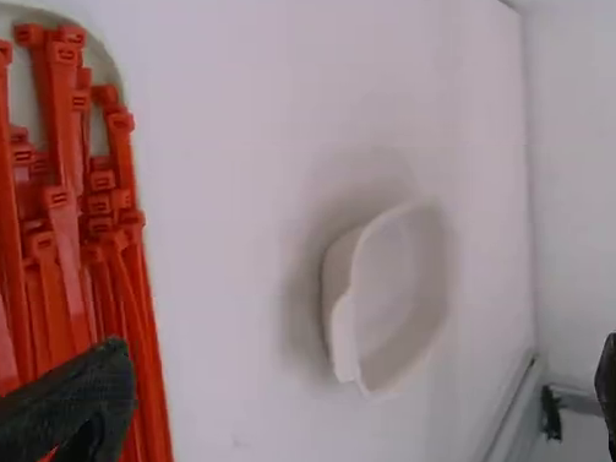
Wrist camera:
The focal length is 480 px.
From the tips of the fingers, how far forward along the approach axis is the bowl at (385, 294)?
0.288m.
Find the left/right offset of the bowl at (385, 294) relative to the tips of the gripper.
Right by 0.019m.
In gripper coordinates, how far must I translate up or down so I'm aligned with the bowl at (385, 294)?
Down by 0.214m.
